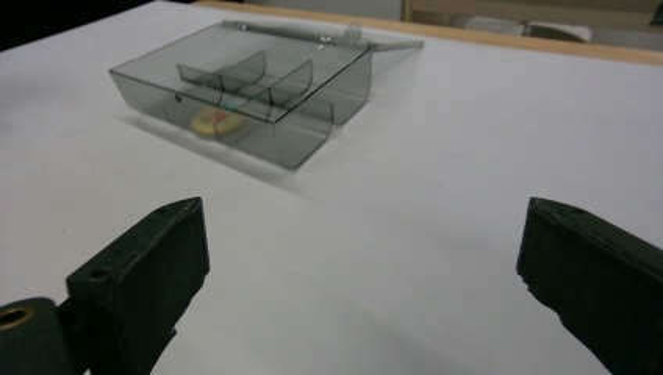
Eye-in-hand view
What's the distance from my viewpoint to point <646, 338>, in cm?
6 centimeters
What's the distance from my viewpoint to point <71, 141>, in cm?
29 centimeters
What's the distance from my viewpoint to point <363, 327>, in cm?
15 centimeters
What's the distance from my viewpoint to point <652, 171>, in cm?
21 centimeters
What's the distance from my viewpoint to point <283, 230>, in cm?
20 centimeters
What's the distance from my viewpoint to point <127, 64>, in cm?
29 centimeters
